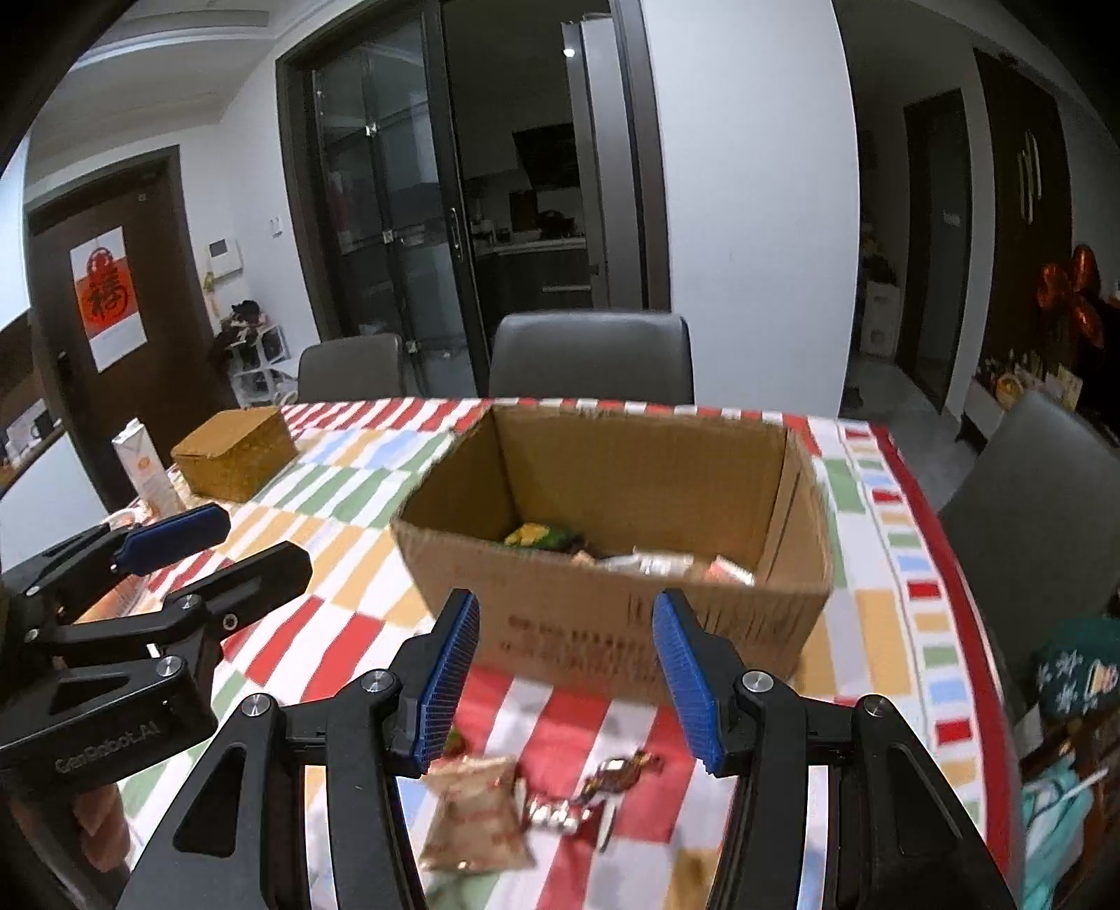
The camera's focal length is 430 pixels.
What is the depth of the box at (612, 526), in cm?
30.0
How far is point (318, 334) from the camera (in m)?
1.732
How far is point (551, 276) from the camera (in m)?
3.216
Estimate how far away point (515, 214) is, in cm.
325.8
